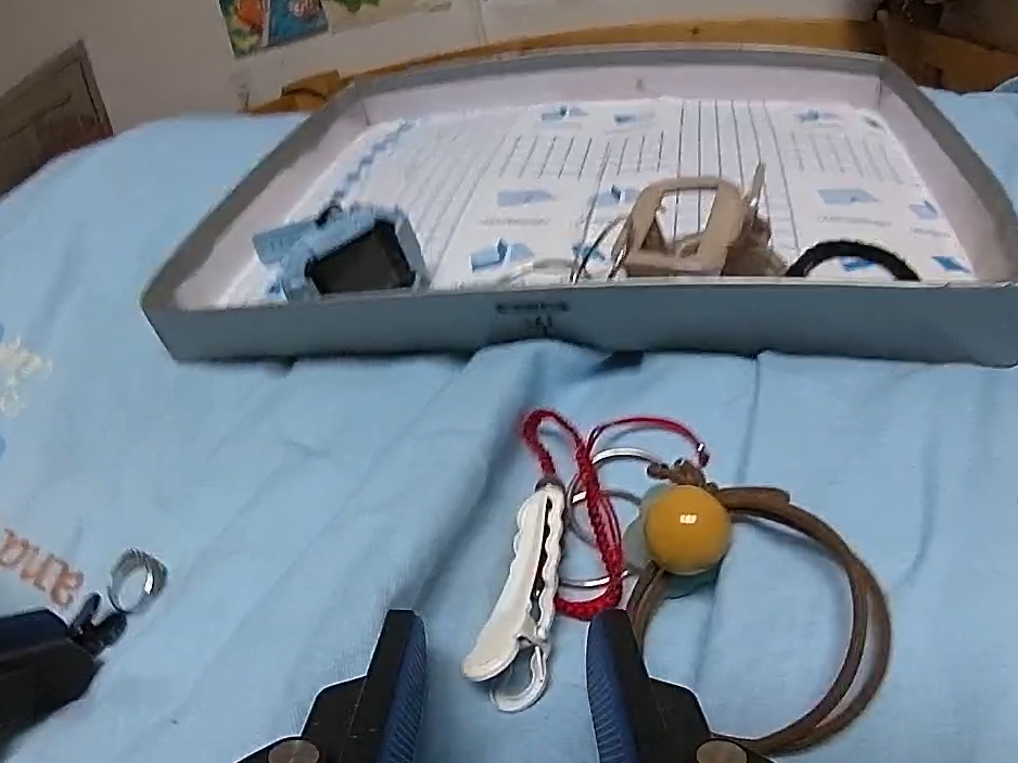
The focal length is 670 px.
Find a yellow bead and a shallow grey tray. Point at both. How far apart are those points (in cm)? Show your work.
Yellow bead: pixel (687, 528), depth ≈ 12.7 cm
Shallow grey tray: pixel (602, 330), depth ≈ 20.0 cm
Offset in the image plane ≈ 5.3 cm
Depth offset = 20.0 - 12.7 = 7.3 cm
Distance = sqrt(offset in the image plane^2 + depth offset^2) = sqrt(5.3^2 + 7.3^2) = 9.0 cm
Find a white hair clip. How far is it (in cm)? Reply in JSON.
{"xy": [524, 607], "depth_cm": 12.7}
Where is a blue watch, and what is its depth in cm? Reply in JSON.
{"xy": [351, 254], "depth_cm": 23.5}
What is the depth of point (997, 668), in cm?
8.7
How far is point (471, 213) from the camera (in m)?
0.29
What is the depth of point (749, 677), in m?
0.10
